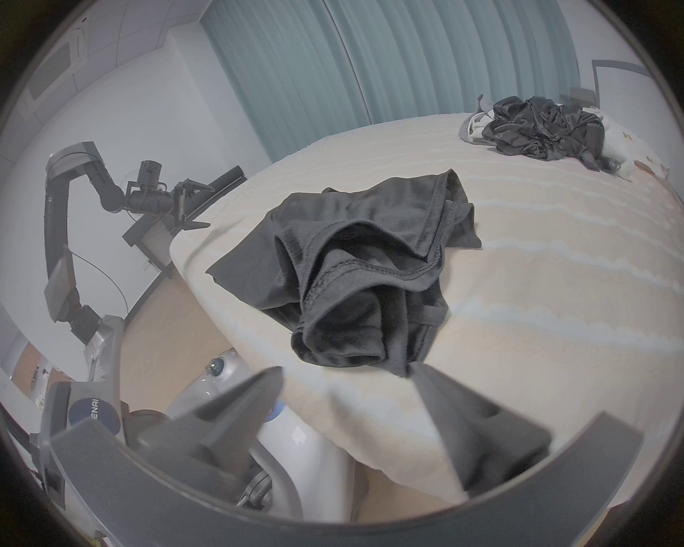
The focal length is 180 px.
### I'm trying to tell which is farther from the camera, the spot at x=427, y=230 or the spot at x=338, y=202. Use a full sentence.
As for the spot at x=427, y=230 and the spot at x=338, y=202, the farther away is the spot at x=338, y=202.

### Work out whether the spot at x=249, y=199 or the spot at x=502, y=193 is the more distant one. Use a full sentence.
Of the spot at x=249, y=199 and the spot at x=502, y=193, the more distant from the viewpoint is the spot at x=249, y=199.

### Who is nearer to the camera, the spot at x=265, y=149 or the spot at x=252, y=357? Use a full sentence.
Between the spot at x=252, y=357 and the spot at x=265, y=149, the nearer to the camera turns out to be the spot at x=252, y=357.

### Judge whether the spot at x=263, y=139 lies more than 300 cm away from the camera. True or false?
False

